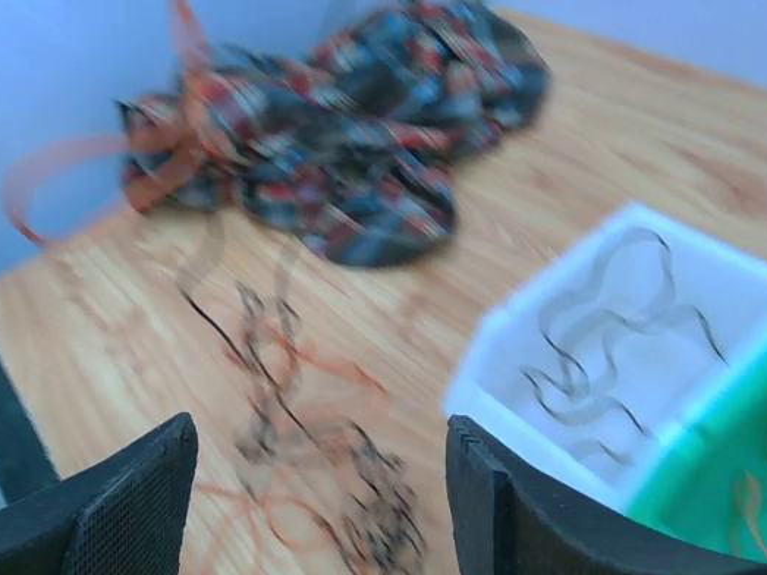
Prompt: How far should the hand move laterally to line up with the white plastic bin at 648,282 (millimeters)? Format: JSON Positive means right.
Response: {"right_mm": 195}

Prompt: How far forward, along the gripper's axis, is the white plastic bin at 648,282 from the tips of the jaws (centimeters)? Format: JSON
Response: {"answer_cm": 20.8}

